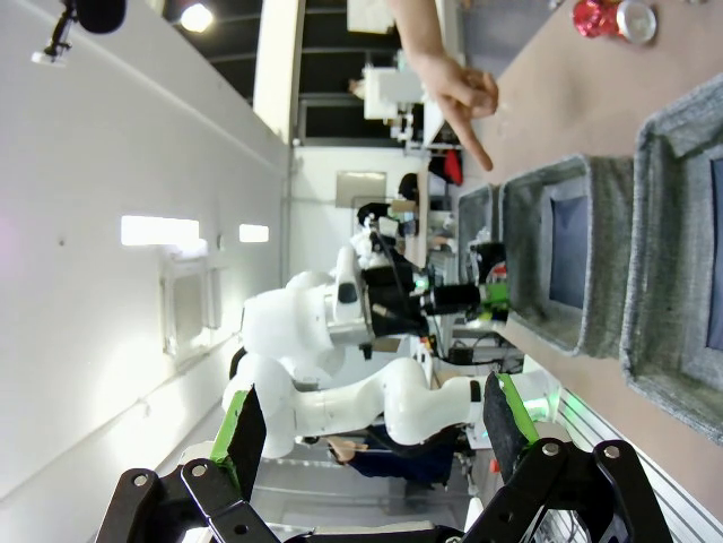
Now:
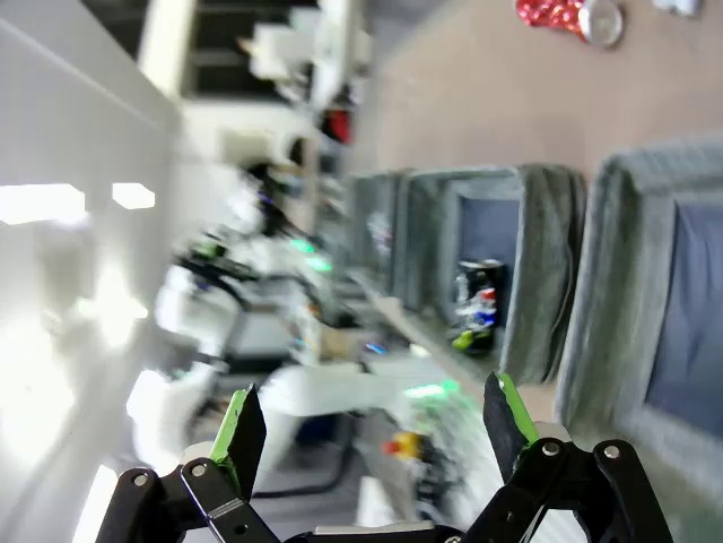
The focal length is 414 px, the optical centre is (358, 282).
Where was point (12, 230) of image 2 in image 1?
[132, 253]
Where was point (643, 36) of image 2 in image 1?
[670, 28]
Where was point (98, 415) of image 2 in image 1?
[207, 437]
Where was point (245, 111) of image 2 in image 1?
[359, 153]
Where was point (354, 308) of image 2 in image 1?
[467, 340]
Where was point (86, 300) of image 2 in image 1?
[208, 328]
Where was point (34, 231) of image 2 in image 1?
[155, 258]
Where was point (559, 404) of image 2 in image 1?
[626, 345]
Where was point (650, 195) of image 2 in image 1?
[689, 158]
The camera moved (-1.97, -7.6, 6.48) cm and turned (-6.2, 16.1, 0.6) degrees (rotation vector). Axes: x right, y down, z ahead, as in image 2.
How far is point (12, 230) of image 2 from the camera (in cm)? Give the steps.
Same point in image 1: (132, 253)
Lens distortion: too large to triangulate
Depth ≈ 175.8 cm
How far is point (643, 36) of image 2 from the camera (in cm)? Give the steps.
Same point in image 1: (670, 28)
Lens distortion: too large to triangulate
Depth ≈ 25.0 cm
